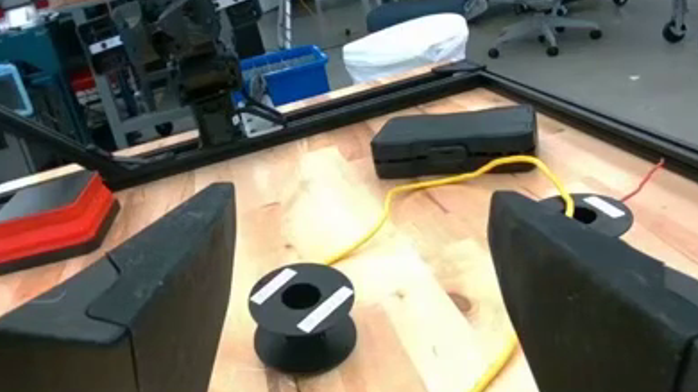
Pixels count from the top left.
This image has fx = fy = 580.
Camera frame vertical offset sign from the gripper axis for the small round black plastic reel near 303,294 = Down.
lateral correction for the small round black plastic reel near 303,294 = Left.
axial distance tip to the small round black plastic reel near 303,294 = 21.7 centimeters.
